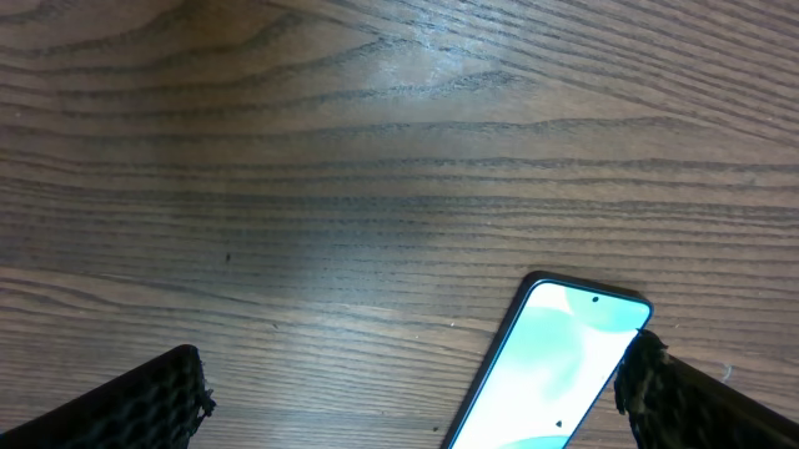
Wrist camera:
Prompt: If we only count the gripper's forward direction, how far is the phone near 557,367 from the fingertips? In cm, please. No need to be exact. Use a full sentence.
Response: The phone near 557,367 lies ahead of the gripper tips, along the gripper axis, by 10 centimetres.

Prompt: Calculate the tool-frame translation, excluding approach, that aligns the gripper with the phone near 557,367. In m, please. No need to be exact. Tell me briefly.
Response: Move the gripper 0.09 metres right and 0.10 metres down.

